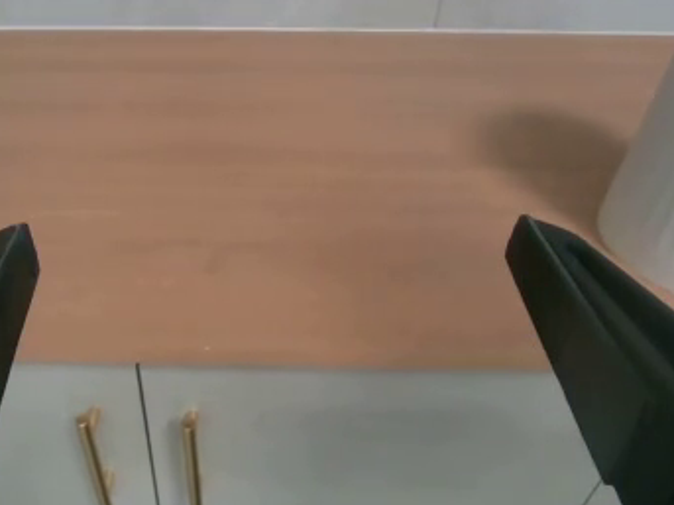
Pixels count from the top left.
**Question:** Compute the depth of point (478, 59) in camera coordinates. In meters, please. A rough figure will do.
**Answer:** ~0.88 meters

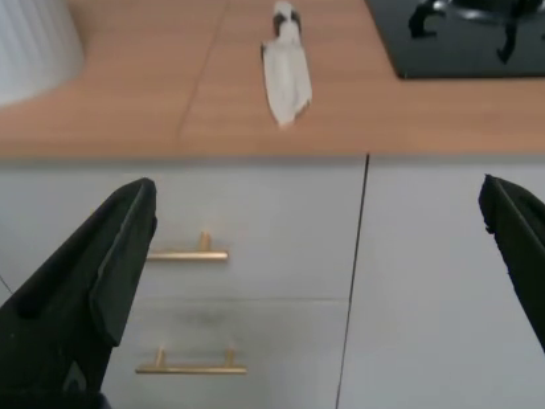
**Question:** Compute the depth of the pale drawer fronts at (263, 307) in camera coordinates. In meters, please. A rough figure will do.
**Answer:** ~0.53 meters

